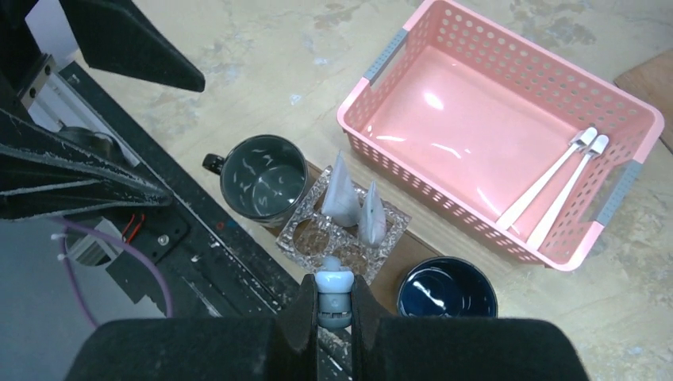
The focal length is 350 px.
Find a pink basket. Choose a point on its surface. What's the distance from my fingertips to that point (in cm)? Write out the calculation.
Where the fingertips would meet: pixel (337, 279), depth ≈ 14.6 cm
Pink basket: pixel (466, 109), depth ≈ 46.5 cm
Ahead = object depth - fingertip depth = 46.5 - 14.6 = 31.9 cm
Right of the fingertips ≈ 17.0 cm
Down from the fingertips ≈ -15.2 cm
Total distance = sqrt(ahead^2 + right^2 + down^2) = sqrt(31.9^2 + 17.0^2 + (-15.2)^2) = 39.2 cm
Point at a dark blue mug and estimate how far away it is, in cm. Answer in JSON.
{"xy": [444, 287], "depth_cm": 37.7}
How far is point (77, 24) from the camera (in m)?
0.202
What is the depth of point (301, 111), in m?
0.490
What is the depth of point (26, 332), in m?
0.444
